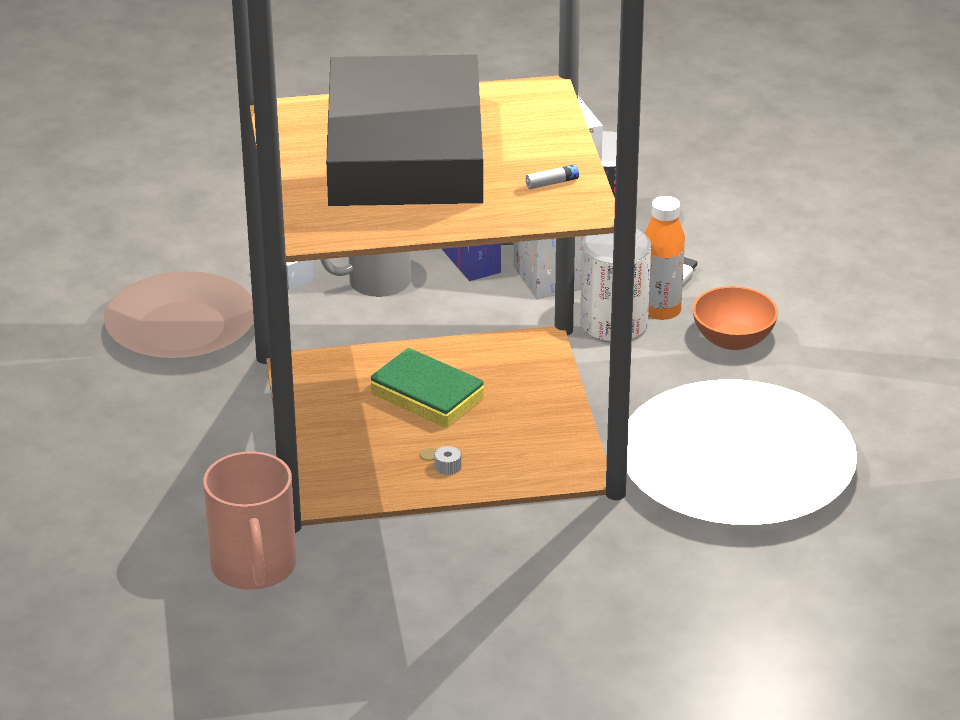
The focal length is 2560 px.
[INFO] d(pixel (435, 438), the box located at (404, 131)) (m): 0.36
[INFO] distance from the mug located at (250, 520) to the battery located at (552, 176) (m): 0.43
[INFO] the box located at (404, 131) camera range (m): 2.42
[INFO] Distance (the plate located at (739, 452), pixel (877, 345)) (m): 0.25
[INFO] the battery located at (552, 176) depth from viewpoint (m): 2.42
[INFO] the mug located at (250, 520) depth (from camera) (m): 2.39
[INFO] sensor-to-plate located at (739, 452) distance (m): 2.61
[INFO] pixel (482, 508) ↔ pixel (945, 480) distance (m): 0.47
